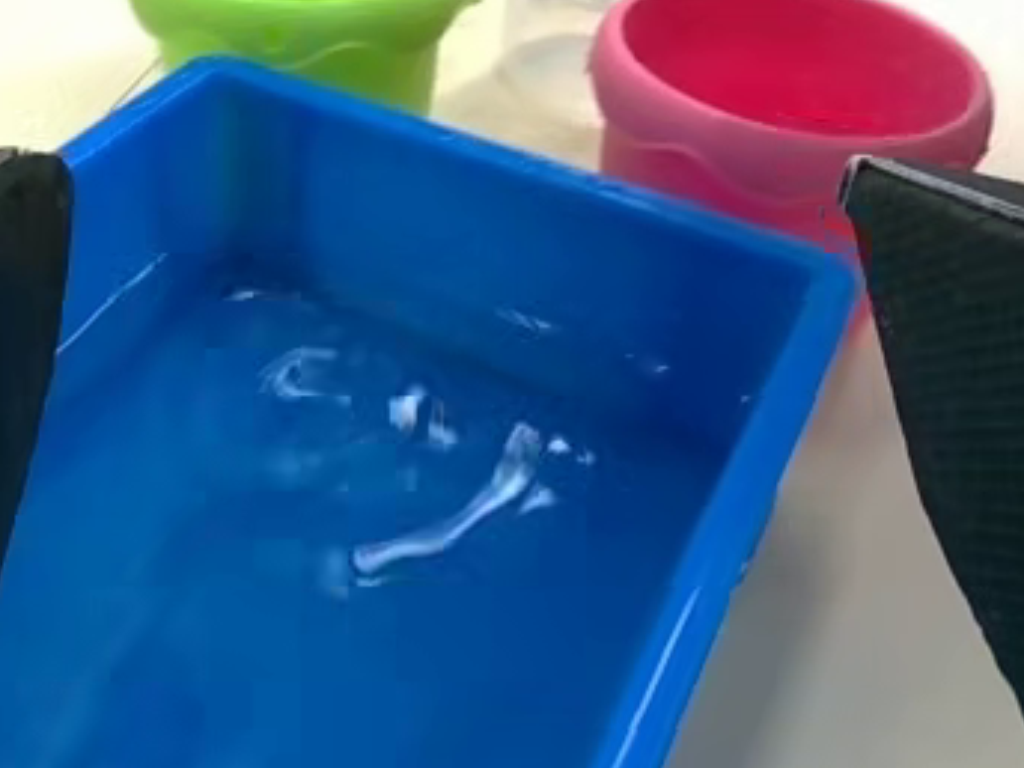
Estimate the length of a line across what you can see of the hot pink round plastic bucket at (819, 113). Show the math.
Real size ≈ 10.0 cm
Edge pixels: (600, 38), (972, 166)
Apparent size = sqrt((972 - 600)^2 + (166 - 38)^2) = 393 px
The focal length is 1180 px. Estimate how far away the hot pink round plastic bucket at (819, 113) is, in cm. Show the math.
Depth = focal length * real size / apparent size = 1180 * 10.0 / 393 = 30.0 cm
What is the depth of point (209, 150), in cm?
33.6
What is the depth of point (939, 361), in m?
0.084
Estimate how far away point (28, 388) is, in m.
0.086
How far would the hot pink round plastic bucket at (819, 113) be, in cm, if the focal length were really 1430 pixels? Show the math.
Depth = focal length * real size / apparent size = 1430 * 10.0 / 393 = 36.4 cm
